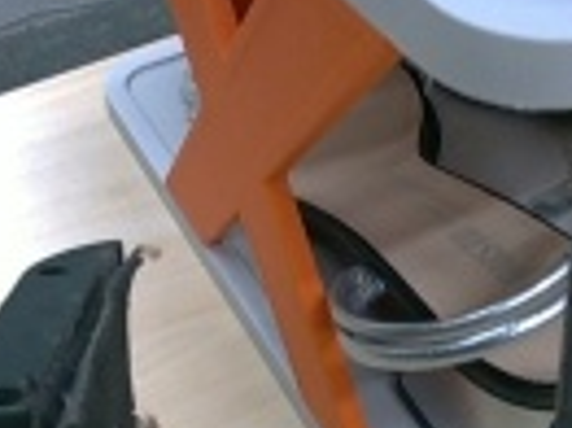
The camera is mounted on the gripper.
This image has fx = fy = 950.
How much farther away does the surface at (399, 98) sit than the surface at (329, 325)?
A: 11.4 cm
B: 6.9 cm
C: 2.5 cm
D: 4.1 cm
A: 11.4 cm
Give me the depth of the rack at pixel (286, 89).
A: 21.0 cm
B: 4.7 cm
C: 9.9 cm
A: 21.0 cm
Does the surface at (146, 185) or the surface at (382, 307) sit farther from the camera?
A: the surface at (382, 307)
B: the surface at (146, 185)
B: the surface at (146, 185)
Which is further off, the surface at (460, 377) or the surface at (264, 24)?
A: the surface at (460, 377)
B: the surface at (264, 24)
A: the surface at (460, 377)
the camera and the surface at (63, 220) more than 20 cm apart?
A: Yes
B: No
A: Yes
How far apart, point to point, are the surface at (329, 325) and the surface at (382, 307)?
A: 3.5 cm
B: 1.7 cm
B: 1.7 cm
